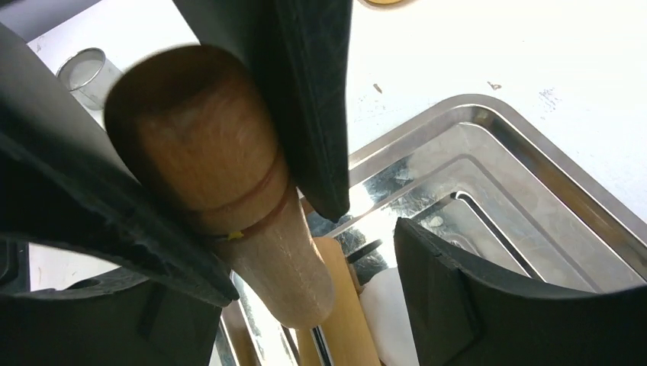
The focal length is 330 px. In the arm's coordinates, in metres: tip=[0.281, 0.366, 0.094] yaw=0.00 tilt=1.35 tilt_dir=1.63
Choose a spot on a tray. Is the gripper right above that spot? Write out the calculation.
Tray: pixel (535, 171)
Going straight down, the gripper lands at: (346, 267)
Offset right in the image ~ 0.133 m
Offset up in the image ~ 0.057 m
Image right, in the arm's axes = (cos(yaw), sin(yaw)) = (cos(0.00), sin(0.00)) = (1.000, 0.000)
Image up, in the arm's axes = (-sin(yaw), cos(yaw)) = (0.000, 1.000)
Move = offset right * image right + offset up * image up = 0.133 * (1.000, 0.000) + 0.057 * (0.000, 1.000) = (0.133, 0.057) m
Goal = tip + move = (0.281, 0.366) + (0.133, 0.057) = (0.414, 0.423) m
Length of the move = sqrt(0.133**2 + 0.057**2) = 0.145 m
Lined up (within 0.02 m)? 0.145 >= 0.02, so no
